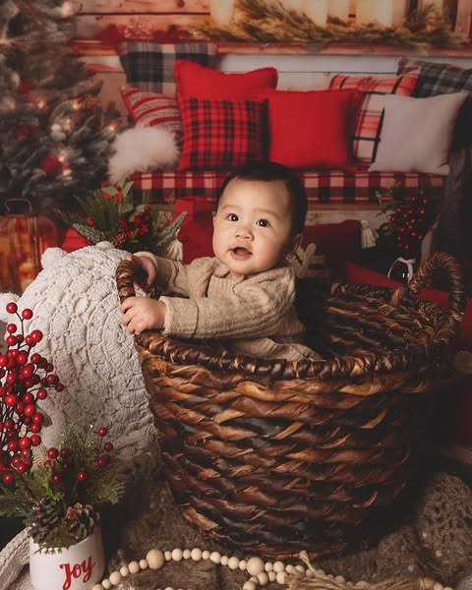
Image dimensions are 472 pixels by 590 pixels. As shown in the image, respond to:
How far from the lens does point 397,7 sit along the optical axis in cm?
315

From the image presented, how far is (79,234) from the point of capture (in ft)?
4.94

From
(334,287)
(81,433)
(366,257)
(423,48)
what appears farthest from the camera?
(423,48)

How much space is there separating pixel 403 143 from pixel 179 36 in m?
1.28

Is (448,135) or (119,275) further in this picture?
(448,135)

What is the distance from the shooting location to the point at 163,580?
2.79 ft

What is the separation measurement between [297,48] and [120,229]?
2.17m

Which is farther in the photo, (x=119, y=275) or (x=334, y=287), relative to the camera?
(x=334, y=287)

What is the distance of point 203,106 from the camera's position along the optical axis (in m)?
2.75

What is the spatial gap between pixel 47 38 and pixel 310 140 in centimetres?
139

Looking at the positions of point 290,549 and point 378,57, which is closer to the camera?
point 290,549

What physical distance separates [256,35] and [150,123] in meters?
0.76

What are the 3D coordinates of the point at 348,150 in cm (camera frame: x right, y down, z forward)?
(53, -68, 289)

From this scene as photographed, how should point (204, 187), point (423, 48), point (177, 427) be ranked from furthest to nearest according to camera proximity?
point (423, 48) → point (204, 187) → point (177, 427)

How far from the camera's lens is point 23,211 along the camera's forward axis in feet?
10.1

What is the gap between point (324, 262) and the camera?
4.61 feet

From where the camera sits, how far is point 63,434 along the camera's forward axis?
39.9 inches

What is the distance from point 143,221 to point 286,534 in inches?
30.4

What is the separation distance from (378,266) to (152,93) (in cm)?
178

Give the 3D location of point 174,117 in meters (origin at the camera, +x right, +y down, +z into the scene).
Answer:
(-0.29, -0.84, 2.90)

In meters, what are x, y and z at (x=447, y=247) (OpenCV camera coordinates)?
(0.90, -0.20, 2.61)

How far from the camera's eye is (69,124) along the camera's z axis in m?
2.99

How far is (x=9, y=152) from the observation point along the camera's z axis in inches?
116
